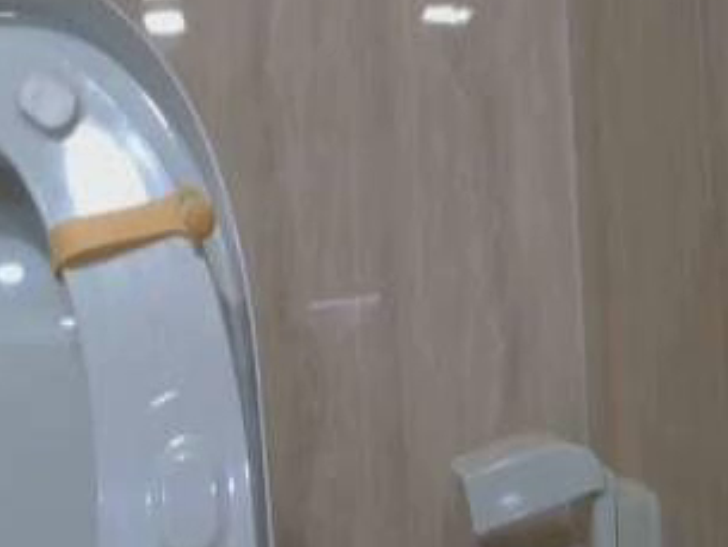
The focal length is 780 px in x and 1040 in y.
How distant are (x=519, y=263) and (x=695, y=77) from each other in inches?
9.24

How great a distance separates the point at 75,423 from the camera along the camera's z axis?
18.11 inches

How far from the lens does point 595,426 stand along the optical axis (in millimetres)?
736

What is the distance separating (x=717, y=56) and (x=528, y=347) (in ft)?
0.919

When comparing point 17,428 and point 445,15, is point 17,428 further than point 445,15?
No

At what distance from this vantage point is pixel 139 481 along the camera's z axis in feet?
1.267

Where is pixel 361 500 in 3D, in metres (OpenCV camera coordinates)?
(-0.003, 0.163, 0.725)

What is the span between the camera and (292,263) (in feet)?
2.473

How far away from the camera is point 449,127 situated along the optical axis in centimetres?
77.9

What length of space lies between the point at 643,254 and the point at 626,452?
0.140m

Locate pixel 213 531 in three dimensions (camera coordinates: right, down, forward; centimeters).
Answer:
(-7.4, 9.5, 37.1)

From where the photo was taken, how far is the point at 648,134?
2.136 feet

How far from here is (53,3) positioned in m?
0.528

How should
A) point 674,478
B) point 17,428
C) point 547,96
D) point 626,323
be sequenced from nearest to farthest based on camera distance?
1. point 17,428
2. point 674,478
3. point 626,323
4. point 547,96

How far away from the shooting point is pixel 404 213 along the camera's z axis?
2.509 ft

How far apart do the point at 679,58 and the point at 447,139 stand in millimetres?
240

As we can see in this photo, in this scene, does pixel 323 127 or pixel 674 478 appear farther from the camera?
pixel 323 127

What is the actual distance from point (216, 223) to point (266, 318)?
0.306 m

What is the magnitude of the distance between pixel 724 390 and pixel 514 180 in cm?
29.3

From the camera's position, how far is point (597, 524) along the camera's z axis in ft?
2.037

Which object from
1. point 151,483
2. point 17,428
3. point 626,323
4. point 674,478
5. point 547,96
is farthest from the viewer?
point 547,96

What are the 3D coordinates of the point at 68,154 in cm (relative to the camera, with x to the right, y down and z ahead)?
(-17.5, -5.2, 46.1)

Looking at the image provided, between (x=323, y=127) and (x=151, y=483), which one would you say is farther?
(x=323, y=127)
